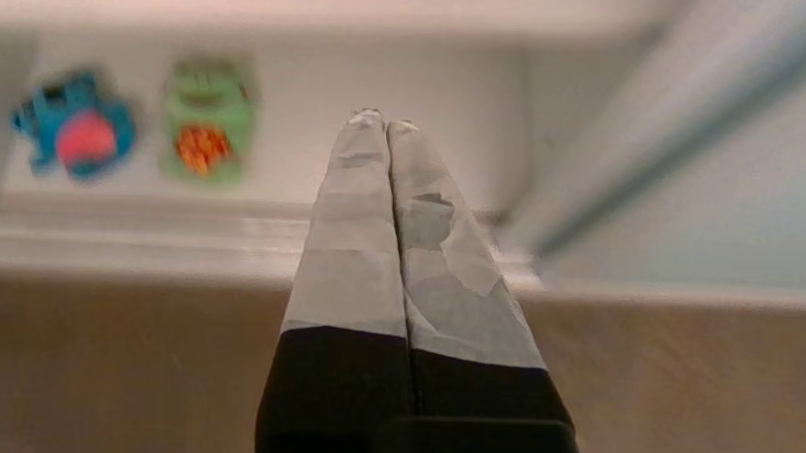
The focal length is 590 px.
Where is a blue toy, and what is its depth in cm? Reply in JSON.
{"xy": [76, 123], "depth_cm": 78.1}
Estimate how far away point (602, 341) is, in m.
0.800
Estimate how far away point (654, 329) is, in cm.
80.3
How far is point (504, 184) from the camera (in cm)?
80.5
